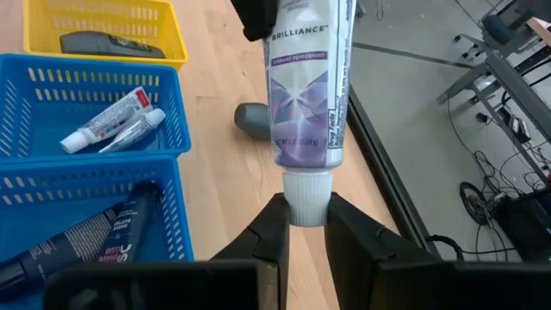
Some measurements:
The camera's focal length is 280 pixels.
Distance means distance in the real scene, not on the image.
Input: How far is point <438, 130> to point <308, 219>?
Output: 262.8 cm
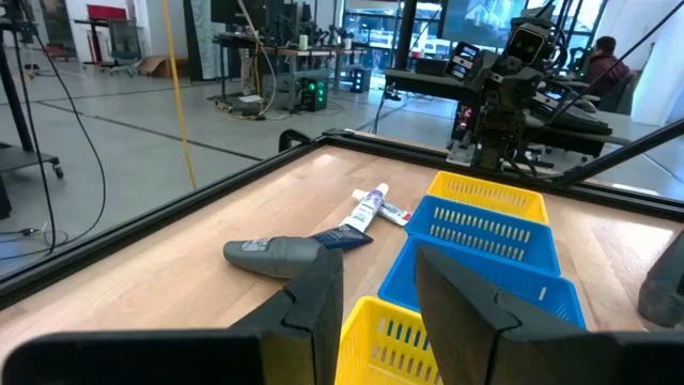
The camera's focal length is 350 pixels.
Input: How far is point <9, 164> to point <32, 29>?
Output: 94.0 cm
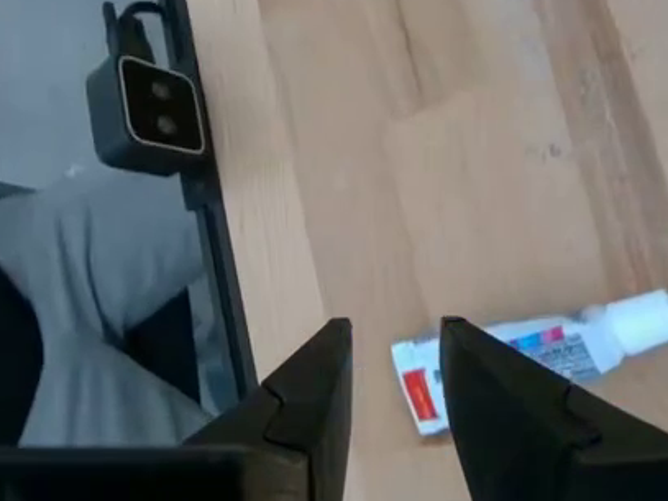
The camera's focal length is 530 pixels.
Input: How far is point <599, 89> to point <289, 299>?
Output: 15.2 cm
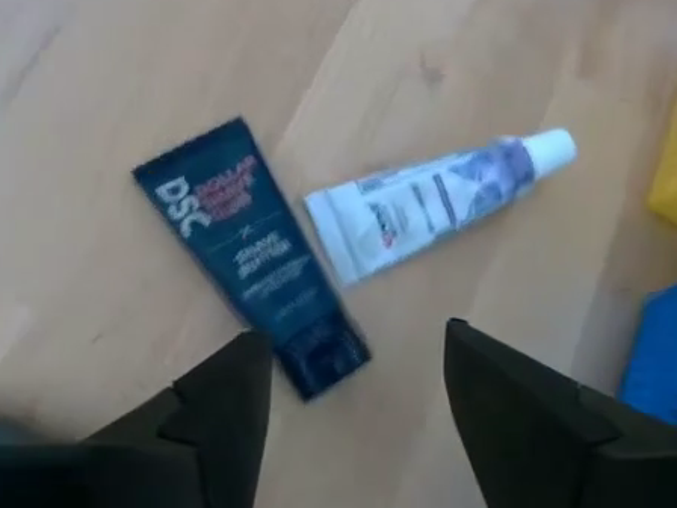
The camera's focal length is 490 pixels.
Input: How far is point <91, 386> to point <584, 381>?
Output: 18.0 cm
